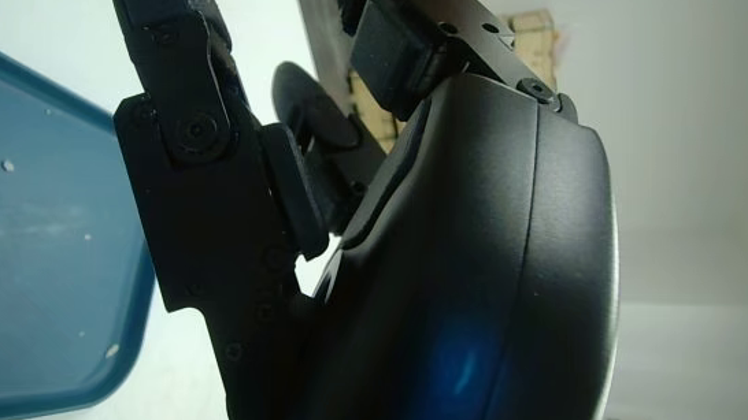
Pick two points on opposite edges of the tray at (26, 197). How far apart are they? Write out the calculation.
Physical size: about 18.2 cm
Edges: (26, 67), (26, 417)
Apparent size = 417 - 67 = 350 px
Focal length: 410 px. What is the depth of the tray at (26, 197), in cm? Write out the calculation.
Distance from the camera = focal length * physical size / apparent size = 410 * 18.2 / 350 = 21.3 cm
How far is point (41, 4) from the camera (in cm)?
22.7
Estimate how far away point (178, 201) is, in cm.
7.2
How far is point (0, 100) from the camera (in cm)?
20.2
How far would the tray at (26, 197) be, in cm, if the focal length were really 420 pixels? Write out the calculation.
Distance from the camera = focal length * physical size / apparent size = 420 * 18.2 / 350 = 21.8 cm
